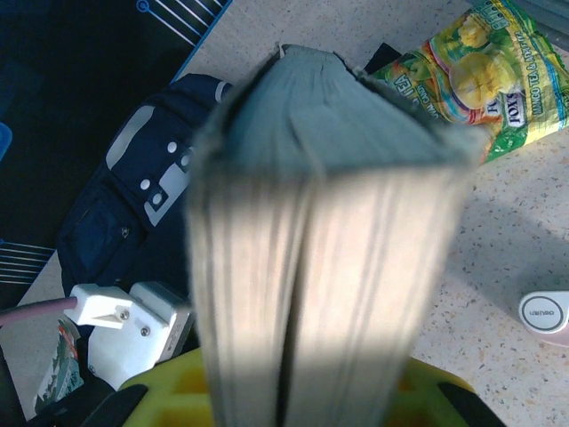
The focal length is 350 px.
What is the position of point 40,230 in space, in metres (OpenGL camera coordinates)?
(-0.473, -0.027, -0.665)

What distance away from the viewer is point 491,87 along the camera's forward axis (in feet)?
0.841

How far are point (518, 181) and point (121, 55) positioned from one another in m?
0.545

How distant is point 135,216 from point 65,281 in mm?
162

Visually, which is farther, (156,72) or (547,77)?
(156,72)

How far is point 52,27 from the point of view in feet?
1.507

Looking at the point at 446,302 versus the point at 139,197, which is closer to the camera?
the point at 446,302

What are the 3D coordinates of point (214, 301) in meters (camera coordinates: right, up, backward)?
(-0.011, -0.012, -0.052)

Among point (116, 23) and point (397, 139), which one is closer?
point (397, 139)

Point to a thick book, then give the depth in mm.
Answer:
(311,223), 49 mm

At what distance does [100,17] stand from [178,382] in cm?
56.8

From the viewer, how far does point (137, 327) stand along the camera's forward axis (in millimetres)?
215

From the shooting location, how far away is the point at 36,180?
0.592 meters

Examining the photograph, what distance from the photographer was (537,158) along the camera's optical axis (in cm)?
25.6

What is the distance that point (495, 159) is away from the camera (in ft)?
0.890

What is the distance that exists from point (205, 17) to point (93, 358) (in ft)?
1.690

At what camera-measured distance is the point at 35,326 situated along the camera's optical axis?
67.0cm

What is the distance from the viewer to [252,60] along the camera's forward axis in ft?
1.525
